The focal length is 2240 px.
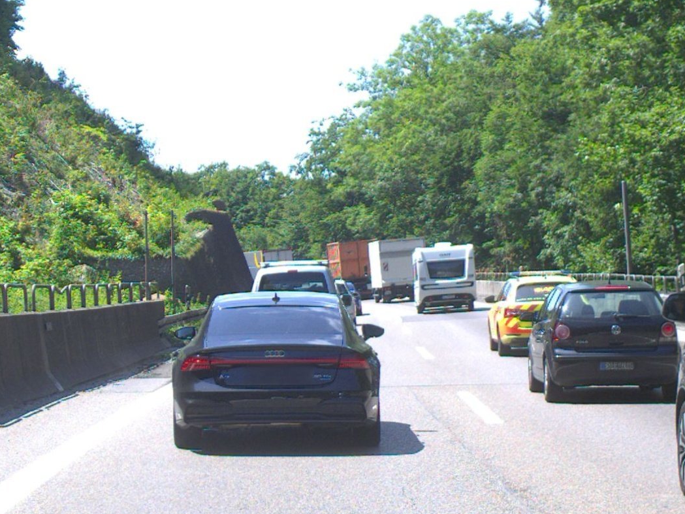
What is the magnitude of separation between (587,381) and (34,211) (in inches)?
1721

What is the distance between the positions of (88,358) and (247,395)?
50.9 feet

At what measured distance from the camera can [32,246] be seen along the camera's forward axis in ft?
203

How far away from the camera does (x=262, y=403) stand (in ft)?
62.2

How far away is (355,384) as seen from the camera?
19186 millimetres

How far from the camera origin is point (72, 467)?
1868 cm

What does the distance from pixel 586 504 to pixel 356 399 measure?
4081 millimetres

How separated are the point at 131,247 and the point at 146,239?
178 cm

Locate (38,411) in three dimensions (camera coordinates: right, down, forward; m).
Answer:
(-3.70, 1.86, 27.06)

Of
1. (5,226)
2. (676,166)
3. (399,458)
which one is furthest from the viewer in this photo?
(676,166)

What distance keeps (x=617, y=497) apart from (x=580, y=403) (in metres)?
10.7

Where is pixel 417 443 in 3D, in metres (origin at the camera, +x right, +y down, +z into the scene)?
(0.72, 1.77, 21.40)

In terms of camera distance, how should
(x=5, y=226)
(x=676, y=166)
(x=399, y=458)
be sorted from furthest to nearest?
1. (x=676, y=166)
2. (x=5, y=226)
3. (x=399, y=458)

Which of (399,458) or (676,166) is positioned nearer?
(399,458)

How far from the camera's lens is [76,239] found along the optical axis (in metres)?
61.8

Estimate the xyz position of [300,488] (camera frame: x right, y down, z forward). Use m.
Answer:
(-0.31, 1.72, 16.78)

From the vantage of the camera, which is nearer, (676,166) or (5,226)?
(5,226)

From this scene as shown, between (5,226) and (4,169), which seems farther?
(4,169)

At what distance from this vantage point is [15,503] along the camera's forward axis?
15.4 m

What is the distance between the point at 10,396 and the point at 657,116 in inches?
1661

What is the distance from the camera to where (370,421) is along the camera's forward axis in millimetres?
19094

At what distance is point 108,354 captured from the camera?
36424 millimetres

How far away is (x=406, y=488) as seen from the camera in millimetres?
16752
